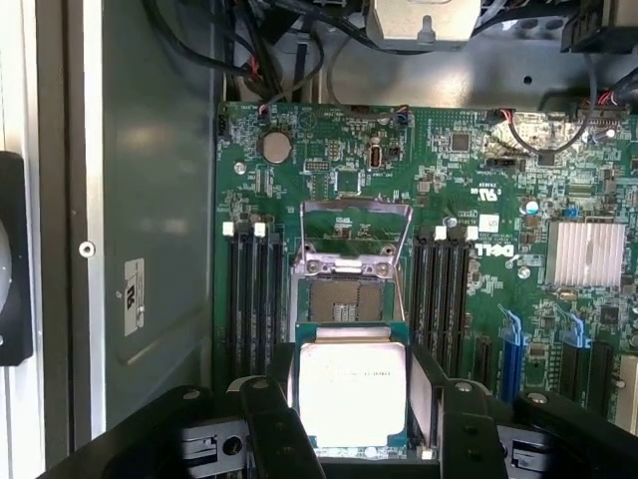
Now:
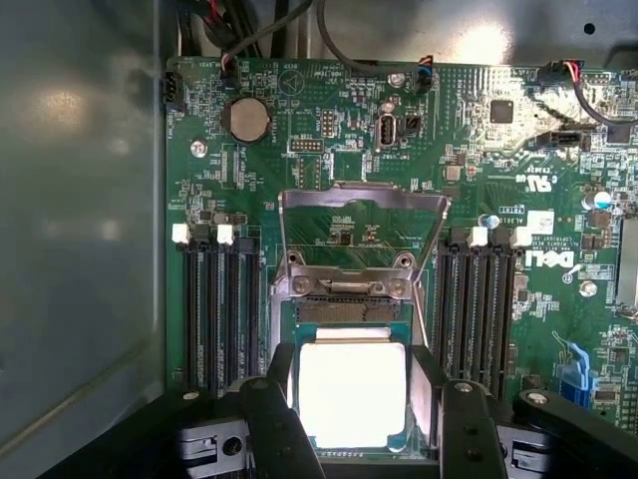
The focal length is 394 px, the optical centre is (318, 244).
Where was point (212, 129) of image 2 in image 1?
[250, 153]
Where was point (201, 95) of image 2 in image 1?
[242, 129]
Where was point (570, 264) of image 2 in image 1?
[511, 254]
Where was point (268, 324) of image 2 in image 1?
[288, 296]
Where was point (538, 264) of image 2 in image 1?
[487, 254]
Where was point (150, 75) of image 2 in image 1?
[206, 116]
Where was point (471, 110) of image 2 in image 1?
[437, 141]
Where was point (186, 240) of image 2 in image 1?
[232, 234]
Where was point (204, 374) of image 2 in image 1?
[242, 332]
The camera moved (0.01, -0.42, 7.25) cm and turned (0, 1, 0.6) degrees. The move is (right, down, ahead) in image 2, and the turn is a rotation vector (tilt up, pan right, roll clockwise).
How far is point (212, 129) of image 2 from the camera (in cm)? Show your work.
Match in image 1: (250, 153)
Lens distortion: small
Without the rotation = (250, 153) rotated by (0, -1, -0.6) degrees = (242, 153)
Shift in x = 242 - 212 = 30 px
Pixels from centre = 242 - 318 = -76 px
Depth = (focal length * move right - pixels from centre * move ahead) / shift = (394 * 0.01 - (-76) * 7.25) / 30 = (3.94 - (-551)) / 30 = 554.94 / 30 = 18.5 cm
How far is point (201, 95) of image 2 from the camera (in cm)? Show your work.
Match in image 1: (242, 129)
Lens distortion: small
Without the rotation = (242, 129) rotated by (0, -1, -0.6) degrees = (234, 129)
Shift in y = 129 - 95 = 34 px
Pixels from centre = 129 - 244 = -115 px
Depth = (focal length * move down - pixels from centre * move ahead) / shift = (394 * (-0.42) - (-115) * 7.25) / 34 = (-165.48 - (-833.75)) / 34 = 668.27 / 34 = 19.7 cm
